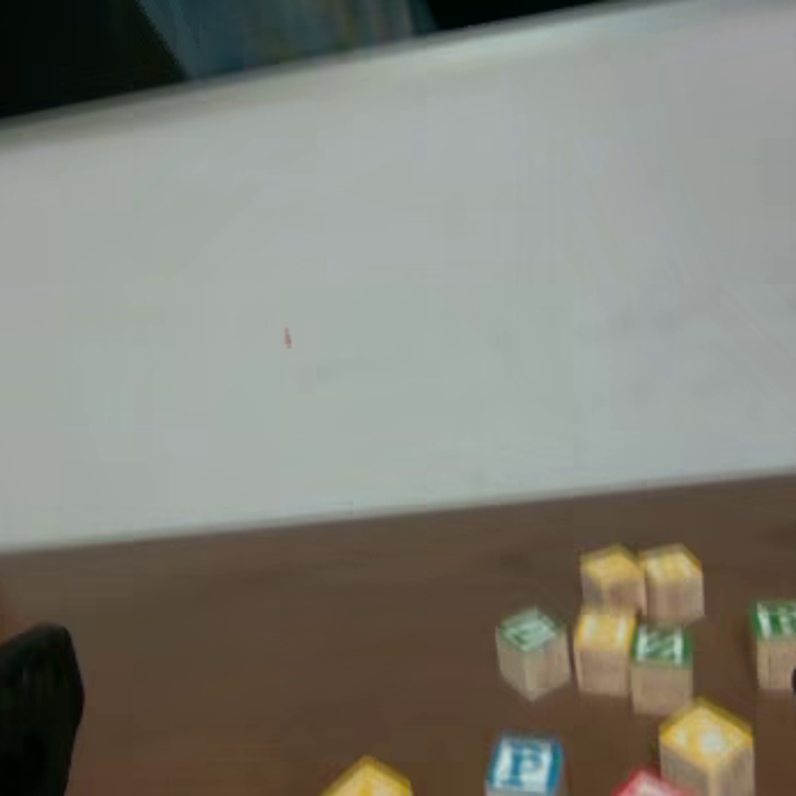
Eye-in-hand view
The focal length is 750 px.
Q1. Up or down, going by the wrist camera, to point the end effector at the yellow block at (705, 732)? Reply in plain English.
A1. The gripper should go down.

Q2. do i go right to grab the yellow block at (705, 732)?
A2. Yes

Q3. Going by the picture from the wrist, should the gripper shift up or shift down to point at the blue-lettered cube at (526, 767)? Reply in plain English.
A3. Move the hand down.

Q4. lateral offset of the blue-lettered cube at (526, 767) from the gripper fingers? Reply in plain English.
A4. I'd say 0.041 meters to the right.

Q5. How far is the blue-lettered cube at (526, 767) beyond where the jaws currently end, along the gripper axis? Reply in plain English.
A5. The blue-lettered cube at (526, 767): 0.150 meters.

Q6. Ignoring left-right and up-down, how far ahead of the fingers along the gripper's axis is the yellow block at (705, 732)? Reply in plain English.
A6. Approximately 0.159 meters.

